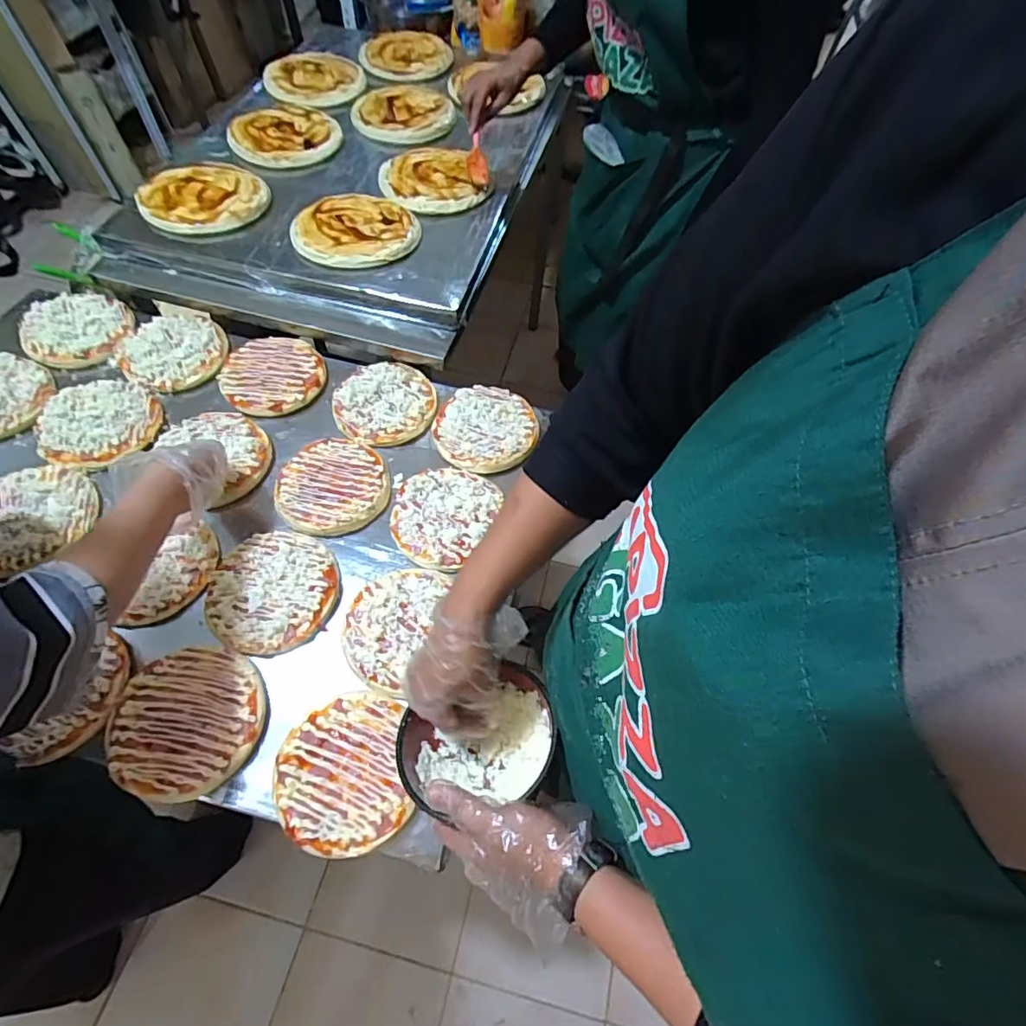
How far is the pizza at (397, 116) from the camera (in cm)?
109.2
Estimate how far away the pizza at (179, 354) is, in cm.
81.0
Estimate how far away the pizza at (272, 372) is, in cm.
79.8
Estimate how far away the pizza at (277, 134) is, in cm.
102.4
